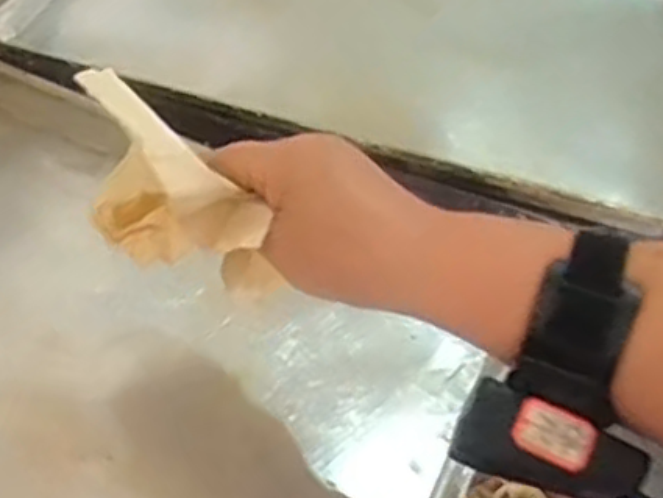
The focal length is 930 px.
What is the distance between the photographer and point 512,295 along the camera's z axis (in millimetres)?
366

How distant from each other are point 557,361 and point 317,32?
56.6 cm

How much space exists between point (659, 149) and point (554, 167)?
9.4 cm

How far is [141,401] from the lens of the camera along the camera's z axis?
1.604 ft

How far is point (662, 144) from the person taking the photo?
0.788 meters

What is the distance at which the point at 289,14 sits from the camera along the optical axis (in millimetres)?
878

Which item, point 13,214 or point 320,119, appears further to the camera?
point 320,119

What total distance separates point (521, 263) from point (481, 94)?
47.1 cm

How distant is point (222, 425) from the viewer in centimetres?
49.5

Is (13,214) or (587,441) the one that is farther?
(13,214)

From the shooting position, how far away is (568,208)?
2.282ft

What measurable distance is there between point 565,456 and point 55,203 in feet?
1.147

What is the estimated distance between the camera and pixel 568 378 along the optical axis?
367 millimetres

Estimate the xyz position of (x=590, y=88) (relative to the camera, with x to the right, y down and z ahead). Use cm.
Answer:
(23.2, -14.4, 83.7)

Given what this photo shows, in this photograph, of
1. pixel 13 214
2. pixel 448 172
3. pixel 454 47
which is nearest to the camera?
pixel 13 214

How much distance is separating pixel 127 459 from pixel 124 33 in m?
0.487

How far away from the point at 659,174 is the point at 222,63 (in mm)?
385

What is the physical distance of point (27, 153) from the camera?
1.958ft

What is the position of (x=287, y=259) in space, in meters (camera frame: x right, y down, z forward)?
(-0.019, 0.005, 0.396)

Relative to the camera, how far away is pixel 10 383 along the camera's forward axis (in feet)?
1.610

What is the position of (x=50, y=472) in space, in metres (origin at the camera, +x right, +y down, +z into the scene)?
(-0.140, 0.111, 0.463)

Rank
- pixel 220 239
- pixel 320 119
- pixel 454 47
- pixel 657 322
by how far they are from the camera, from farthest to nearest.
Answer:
pixel 454 47, pixel 320 119, pixel 220 239, pixel 657 322

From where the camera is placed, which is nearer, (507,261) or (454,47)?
(507,261)
